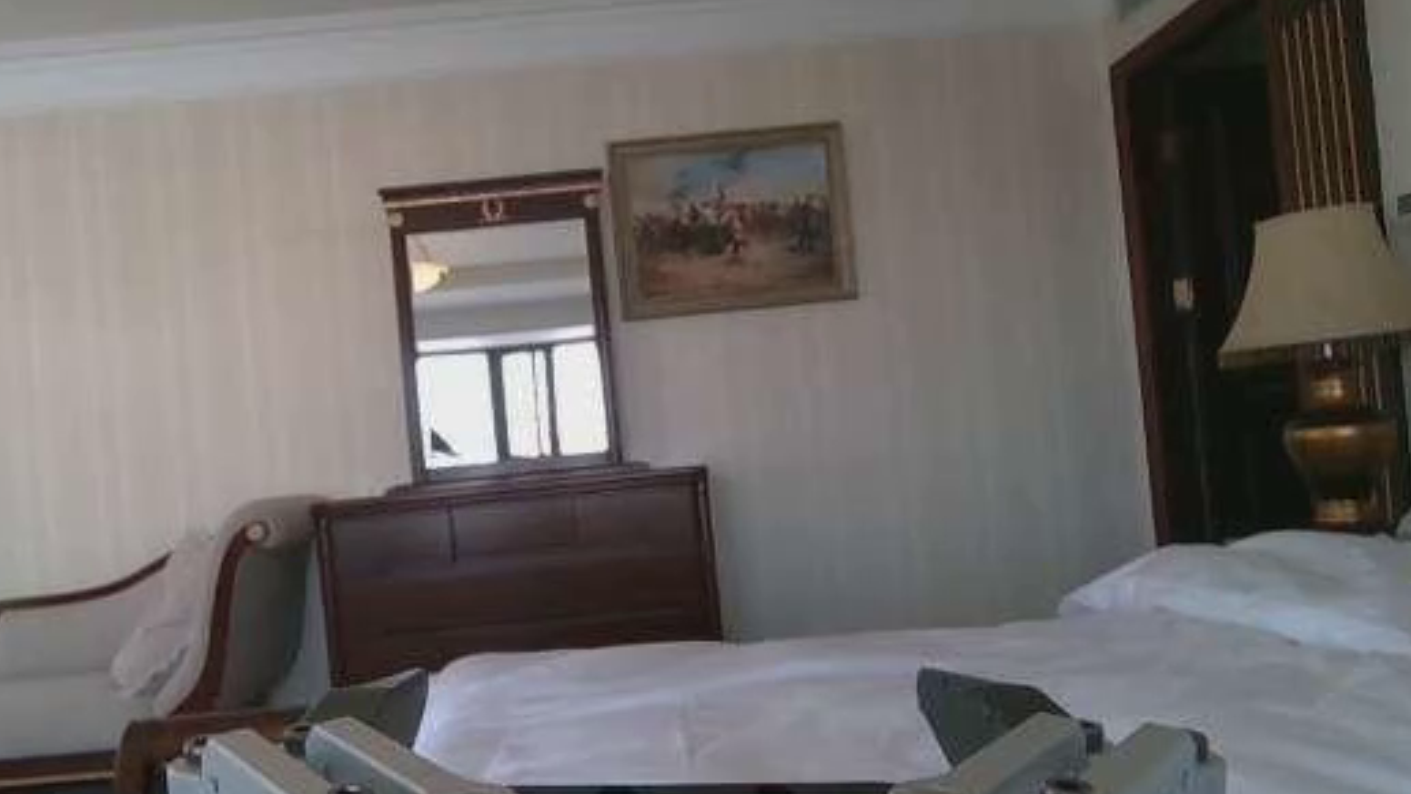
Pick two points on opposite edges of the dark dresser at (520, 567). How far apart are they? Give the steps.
Physical size ≈ 114.0 cm
Opposite edges: (324, 592), (711, 544)
Size in the image = √((711 - 324)² + (592 - 544)²) = 390 px
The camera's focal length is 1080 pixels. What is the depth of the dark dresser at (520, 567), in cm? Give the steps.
Depth = focal length · physical size / size in the image = 1080 · 114.0 / 390 = 315.7 cm
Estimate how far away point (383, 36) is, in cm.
365.4
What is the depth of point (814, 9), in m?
3.70
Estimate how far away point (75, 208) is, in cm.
361.1
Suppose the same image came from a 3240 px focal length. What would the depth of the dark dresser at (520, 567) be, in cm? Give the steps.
Depth = focal length · physical size / size in the image = 3240 · 114.0 / 390 = 947.1 cm
